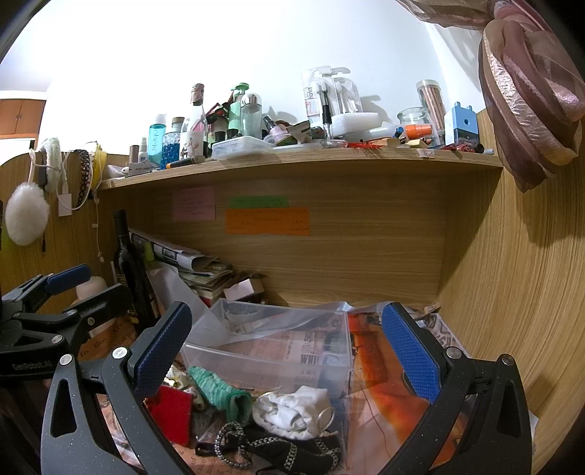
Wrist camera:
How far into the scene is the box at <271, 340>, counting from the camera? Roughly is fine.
0.43 m

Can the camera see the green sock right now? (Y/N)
Y

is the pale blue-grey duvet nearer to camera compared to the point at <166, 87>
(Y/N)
Not found

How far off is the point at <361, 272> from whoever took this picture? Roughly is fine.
0.48 m

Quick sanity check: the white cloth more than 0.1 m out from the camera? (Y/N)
Y

